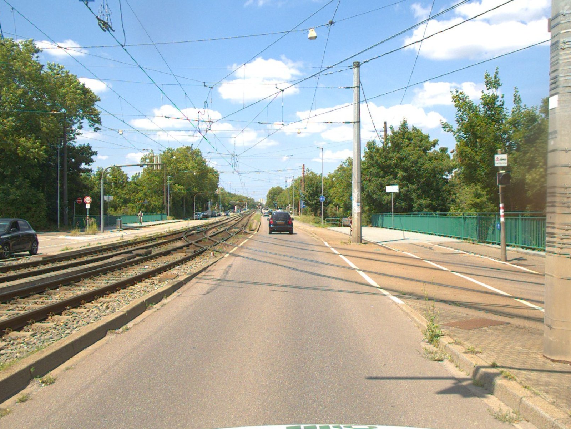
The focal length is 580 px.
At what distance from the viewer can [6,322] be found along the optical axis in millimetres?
7759

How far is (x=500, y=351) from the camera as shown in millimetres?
5940

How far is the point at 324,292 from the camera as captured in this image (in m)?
11.3

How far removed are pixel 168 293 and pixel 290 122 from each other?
18000mm

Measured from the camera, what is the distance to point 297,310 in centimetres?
903

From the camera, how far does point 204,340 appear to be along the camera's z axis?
689 cm

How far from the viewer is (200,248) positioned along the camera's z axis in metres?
27.4

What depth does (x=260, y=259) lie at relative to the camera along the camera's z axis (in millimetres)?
19021

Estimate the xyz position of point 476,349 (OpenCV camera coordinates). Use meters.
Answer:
(1.98, 1.33, 5.92)

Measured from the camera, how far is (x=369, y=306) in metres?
9.56

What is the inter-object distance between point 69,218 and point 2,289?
53911 millimetres

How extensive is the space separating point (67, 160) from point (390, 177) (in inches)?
1376

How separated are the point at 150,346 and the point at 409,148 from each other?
161 feet

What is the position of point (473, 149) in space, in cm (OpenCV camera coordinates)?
(806, -263, 2447)

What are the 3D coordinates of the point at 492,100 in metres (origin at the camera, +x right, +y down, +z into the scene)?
(8.84, -4.64, 24.32)

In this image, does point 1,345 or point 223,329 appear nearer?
point 1,345

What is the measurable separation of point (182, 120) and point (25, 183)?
1418 inches

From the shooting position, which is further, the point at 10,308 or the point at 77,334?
the point at 10,308

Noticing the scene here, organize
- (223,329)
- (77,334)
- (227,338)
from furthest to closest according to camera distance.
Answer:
1. (223,329)
2. (227,338)
3. (77,334)

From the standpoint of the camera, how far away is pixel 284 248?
964 inches

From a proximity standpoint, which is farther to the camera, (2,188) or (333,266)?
(2,188)

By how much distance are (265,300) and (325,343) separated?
3.62 metres

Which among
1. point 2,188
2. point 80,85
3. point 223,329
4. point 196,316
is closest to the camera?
point 223,329
